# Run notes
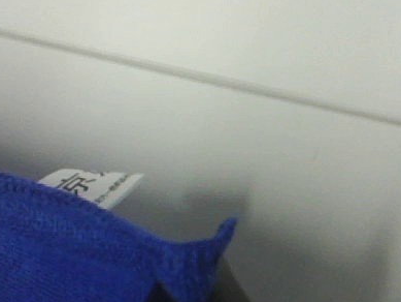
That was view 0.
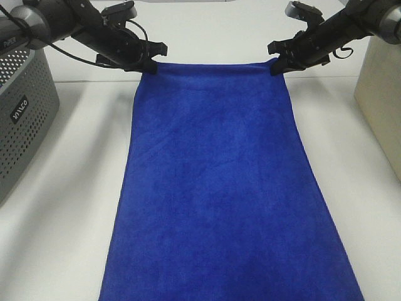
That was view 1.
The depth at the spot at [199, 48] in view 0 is 0.214m.
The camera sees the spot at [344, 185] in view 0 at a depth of 0.178m.
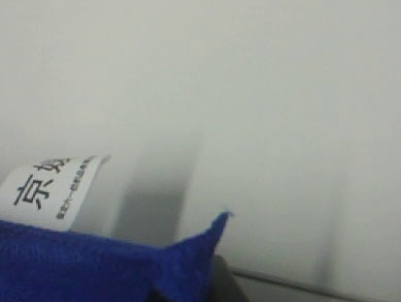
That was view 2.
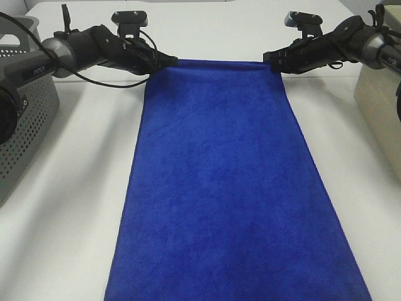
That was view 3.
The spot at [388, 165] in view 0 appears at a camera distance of 0.176m.
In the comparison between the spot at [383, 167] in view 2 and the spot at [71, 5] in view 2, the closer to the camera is the spot at [383, 167] in view 2.
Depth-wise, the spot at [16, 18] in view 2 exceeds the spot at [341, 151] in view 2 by 0.066m.
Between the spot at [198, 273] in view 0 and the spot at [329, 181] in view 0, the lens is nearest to the spot at [198, 273] in view 0.
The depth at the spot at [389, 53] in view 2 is 0.183m.
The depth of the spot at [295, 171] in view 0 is 0.185m.
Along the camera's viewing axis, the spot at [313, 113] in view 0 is 0.189m out.
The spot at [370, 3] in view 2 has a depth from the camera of 0.196m.
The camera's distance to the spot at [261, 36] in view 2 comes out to 0.199m.
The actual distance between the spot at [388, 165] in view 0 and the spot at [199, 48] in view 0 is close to 0.088m.
